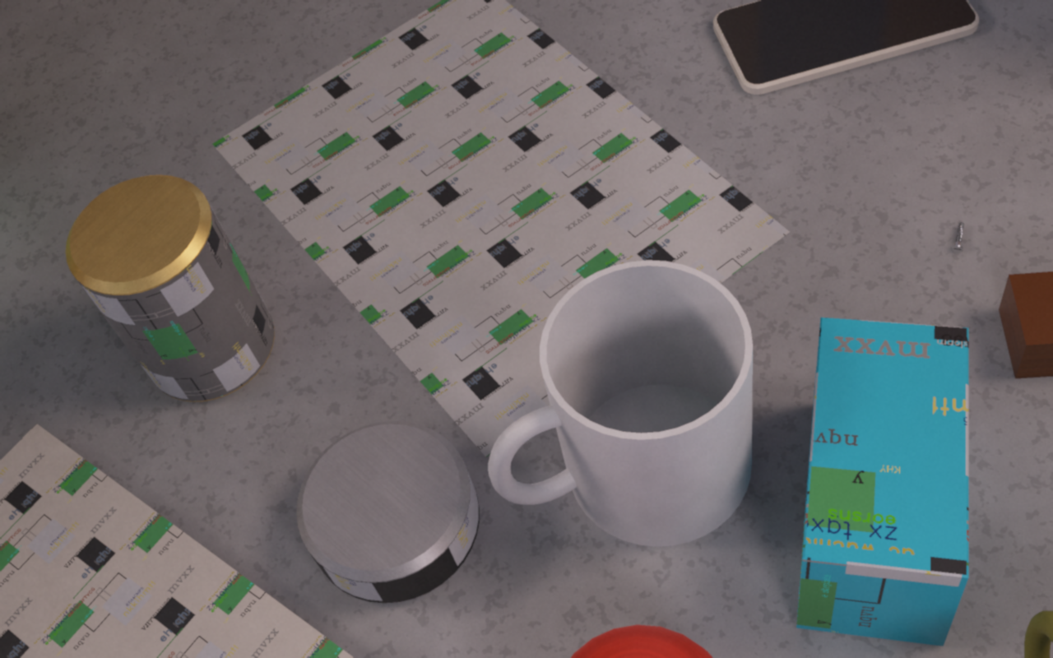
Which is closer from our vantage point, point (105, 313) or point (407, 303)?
point (105, 313)

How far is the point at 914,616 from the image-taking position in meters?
0.539

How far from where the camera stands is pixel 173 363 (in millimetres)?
655

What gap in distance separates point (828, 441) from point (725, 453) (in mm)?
45

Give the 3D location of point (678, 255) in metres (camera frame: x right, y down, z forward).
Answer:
(0.084, -0.041, 0.700)

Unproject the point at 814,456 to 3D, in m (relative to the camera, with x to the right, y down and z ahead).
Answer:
(0.121, 0.054, 0.535)

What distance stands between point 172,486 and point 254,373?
74 millimetres

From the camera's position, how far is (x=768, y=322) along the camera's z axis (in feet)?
2.192

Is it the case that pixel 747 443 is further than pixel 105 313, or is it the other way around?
pixel 105 313

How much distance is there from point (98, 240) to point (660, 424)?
292 mm

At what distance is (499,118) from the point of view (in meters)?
0.777

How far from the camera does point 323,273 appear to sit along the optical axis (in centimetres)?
72.9

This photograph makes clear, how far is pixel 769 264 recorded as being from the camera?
688mm

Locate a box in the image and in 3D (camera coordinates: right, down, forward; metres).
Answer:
[887, 482], at (0.149, 0.063, 0.523)

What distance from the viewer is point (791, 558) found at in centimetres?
59.4

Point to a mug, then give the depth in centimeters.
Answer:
(643, 381), 64.9 centimeters

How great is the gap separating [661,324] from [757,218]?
0.134 m

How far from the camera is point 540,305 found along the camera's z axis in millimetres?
695

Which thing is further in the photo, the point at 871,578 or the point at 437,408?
the point at 437,408
